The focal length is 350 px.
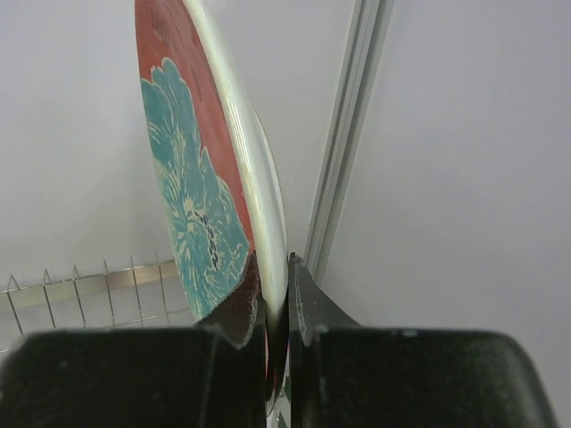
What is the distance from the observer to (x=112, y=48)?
316mm

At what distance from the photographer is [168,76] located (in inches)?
7.22

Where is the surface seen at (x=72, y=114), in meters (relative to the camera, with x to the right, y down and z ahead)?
(-0.203, -0.096, 0.332)

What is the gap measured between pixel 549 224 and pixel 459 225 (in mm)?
79

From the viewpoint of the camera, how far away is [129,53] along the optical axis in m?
0.324

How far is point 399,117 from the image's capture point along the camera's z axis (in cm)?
38.9

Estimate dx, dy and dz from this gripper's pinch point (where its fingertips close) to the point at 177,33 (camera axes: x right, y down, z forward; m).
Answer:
(-0.045, -0.101, 0.005)

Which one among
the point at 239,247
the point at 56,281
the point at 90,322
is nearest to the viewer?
the point at 239,247

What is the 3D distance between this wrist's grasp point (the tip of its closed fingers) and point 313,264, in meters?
0.422

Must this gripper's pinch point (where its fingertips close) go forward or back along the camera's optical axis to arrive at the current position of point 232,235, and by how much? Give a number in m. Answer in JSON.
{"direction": "forward", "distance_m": 0.022}

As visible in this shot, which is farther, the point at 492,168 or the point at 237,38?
the point at 237,38

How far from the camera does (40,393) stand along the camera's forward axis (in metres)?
0.030

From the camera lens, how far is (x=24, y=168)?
340 millimetres

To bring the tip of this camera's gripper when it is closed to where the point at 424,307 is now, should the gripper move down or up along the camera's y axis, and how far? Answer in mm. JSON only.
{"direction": "down", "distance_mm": 82}

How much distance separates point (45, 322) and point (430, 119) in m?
0.526

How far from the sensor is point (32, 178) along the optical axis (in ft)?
1.140

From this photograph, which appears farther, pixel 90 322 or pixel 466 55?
pixel 90 322

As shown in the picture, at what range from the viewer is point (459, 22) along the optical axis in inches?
12.29

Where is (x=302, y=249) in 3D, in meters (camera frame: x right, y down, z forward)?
(0.031, 0.056, 0.567)

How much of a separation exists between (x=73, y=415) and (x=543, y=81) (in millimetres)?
334

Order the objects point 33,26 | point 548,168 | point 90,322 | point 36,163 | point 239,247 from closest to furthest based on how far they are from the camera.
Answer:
1. point 239,247
2. point 548,168
3. point 33,26
4. point 36,163
5. point 90,322

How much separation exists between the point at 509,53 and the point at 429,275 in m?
0.219

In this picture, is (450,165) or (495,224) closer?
(495,224)

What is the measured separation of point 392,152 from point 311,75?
0.427ft

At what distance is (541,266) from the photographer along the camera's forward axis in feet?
0.891

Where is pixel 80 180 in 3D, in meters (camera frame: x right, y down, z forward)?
(-0.216, -0.036, 0.367)

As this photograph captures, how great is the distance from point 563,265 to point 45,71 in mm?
454
